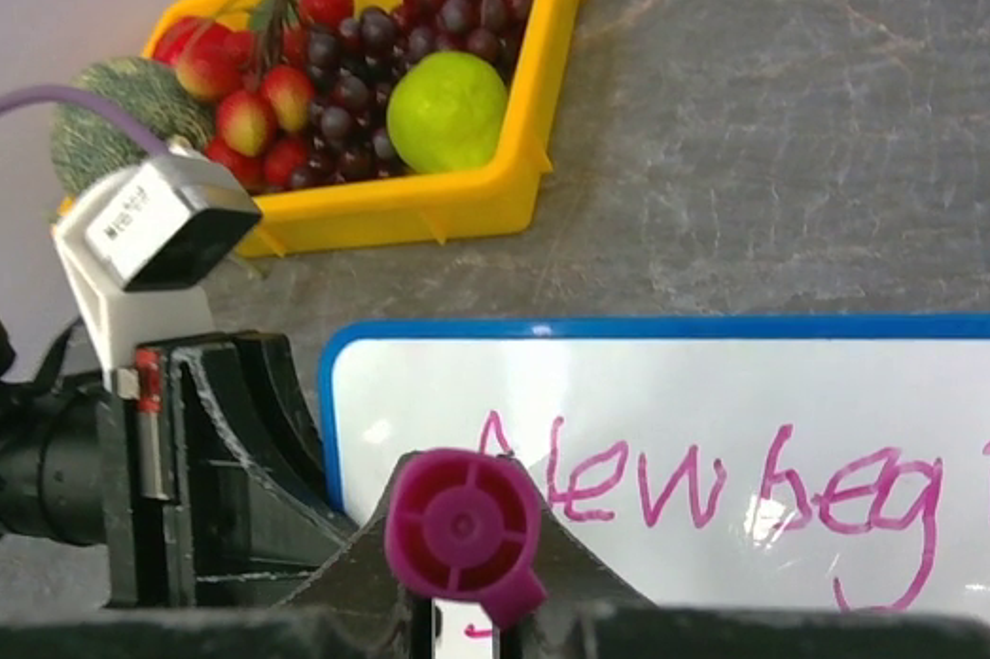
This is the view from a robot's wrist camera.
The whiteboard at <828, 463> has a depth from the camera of 18.3 cm.
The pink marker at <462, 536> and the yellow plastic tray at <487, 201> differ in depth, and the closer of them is the pink marker.
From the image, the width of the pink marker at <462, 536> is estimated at 1.6 cm.
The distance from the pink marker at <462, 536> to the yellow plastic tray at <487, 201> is 33.9 cm.
